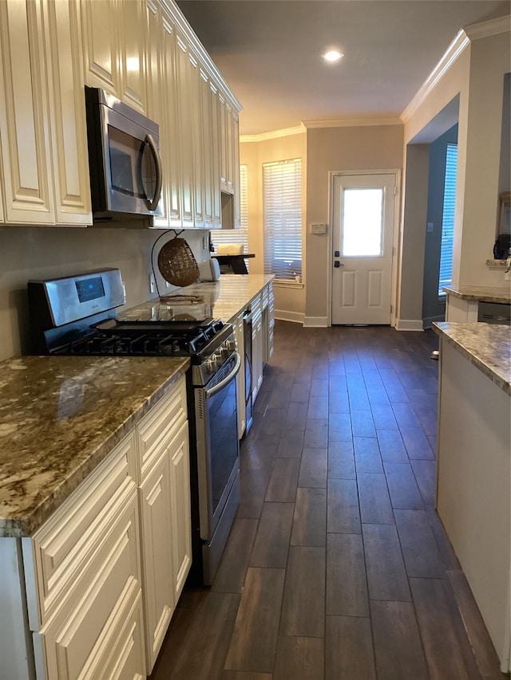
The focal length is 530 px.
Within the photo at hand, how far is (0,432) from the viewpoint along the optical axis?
3.76 ft

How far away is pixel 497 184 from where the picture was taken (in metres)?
3.84

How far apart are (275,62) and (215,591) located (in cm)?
405

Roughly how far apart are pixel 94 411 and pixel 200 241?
3528mm

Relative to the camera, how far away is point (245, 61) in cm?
434

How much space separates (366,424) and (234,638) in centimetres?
213

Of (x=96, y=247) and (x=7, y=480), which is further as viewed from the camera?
(x=96, y=247)

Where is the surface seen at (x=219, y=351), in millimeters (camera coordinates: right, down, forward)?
(-140, 47, 2082)

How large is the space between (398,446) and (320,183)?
185 inches

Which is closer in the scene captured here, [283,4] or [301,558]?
[301,558]

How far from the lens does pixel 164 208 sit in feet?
8.61

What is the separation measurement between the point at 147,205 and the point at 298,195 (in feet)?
17.8

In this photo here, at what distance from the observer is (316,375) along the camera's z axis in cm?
493

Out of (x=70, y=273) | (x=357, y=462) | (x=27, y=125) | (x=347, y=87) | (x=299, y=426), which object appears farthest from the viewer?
(x=347, y=87)

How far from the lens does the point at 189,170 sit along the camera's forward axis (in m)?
3.15

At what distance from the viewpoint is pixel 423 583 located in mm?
1992

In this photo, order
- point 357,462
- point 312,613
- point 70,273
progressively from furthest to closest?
point 357,462 > point 70,273 > point 312,613

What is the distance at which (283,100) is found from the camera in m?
5.68

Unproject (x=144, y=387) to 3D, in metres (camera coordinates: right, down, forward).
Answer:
(-0.31, 0.13, 1.46)

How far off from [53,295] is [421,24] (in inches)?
130

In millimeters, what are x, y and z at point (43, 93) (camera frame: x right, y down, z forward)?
(-583, -678, 1448)

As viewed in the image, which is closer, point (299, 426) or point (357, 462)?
point (357, 462)

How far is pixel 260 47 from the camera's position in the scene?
4016 millimetres
